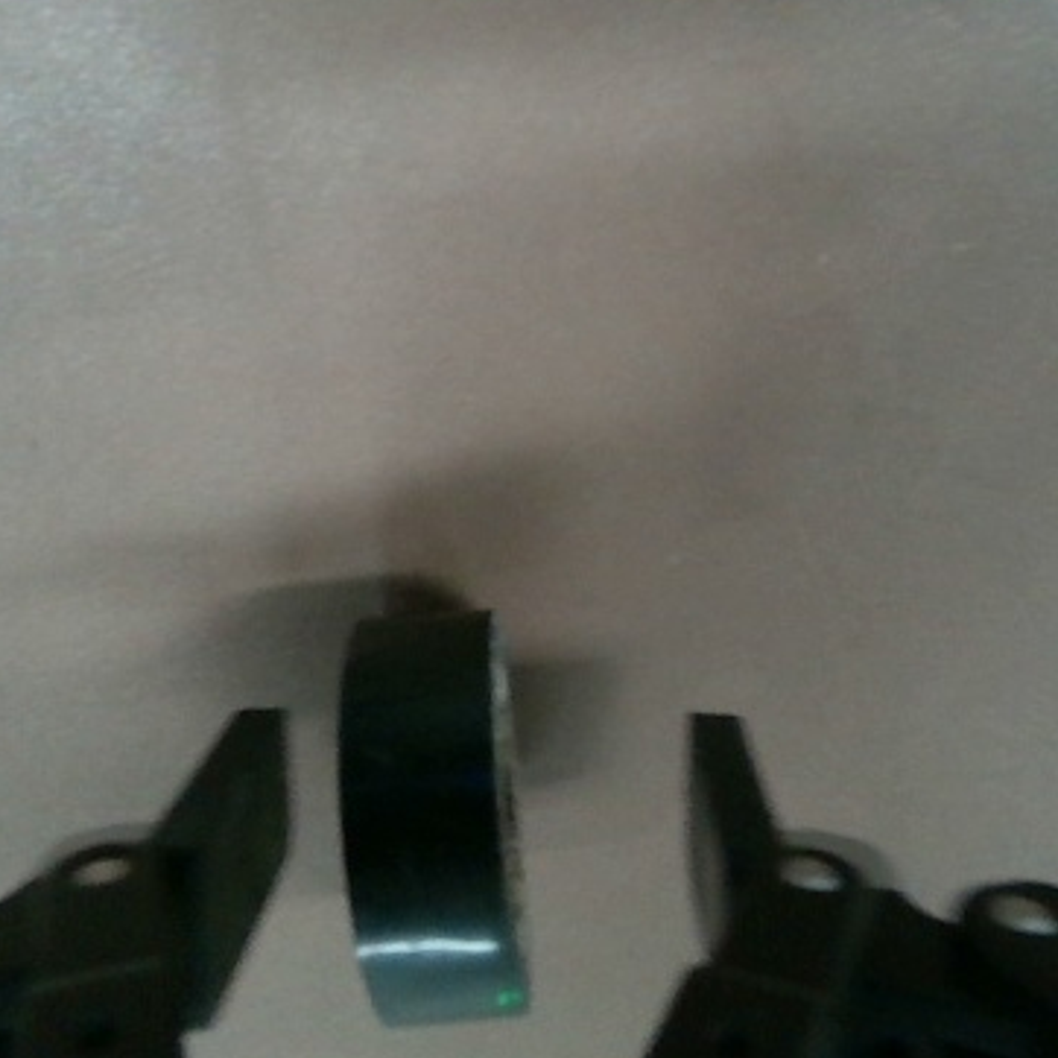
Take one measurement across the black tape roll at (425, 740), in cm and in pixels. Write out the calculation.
Actual size ≈ 4.9 cm
Edge pixels: (414, 614), (444, 1022)
Apparent size = √((444 − 414)² + (1022 − 614)²) = 409 px
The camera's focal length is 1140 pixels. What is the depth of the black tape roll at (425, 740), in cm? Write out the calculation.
Depth = focal length × actual size ÷ apparent size = 1140 × 4.9 ÷ 409 = 13.7 cm
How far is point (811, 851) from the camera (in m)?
0.12
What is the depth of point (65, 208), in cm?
14.3
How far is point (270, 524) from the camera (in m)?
0.16
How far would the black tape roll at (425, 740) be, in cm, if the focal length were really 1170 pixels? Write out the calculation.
Depth = focal length × actual size ÷ apparent size = 1170 × 4.9 ÷ 409 = 14.0 cm
